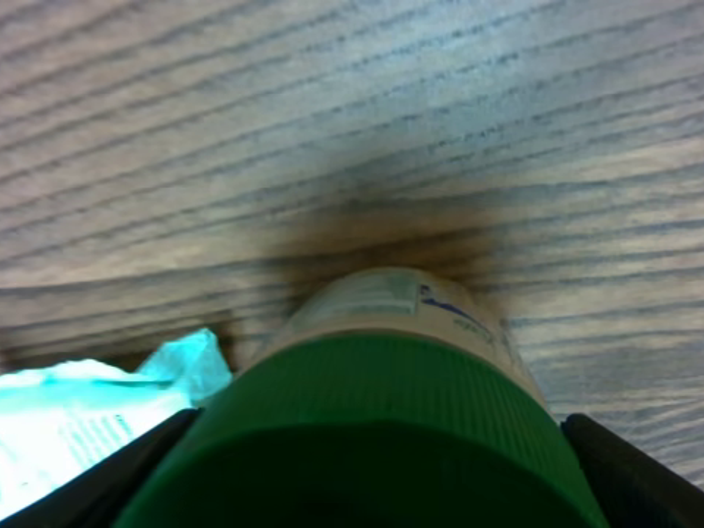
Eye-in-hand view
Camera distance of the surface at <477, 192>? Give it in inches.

4.9 in

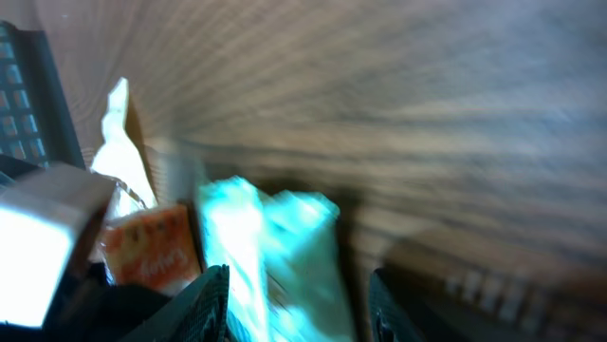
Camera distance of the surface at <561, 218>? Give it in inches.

2.4 in

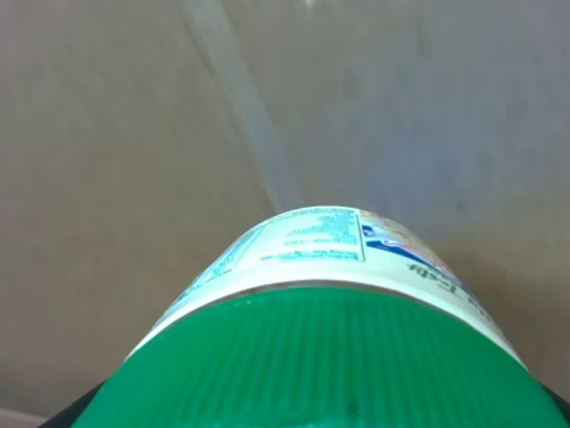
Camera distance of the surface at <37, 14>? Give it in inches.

7.5 in

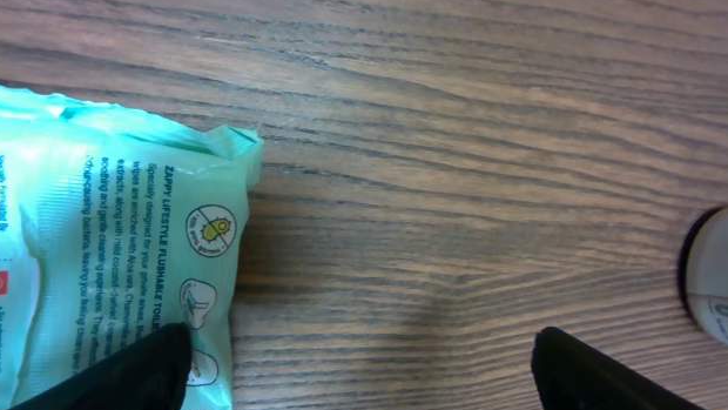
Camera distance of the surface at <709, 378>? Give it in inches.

7.3 in

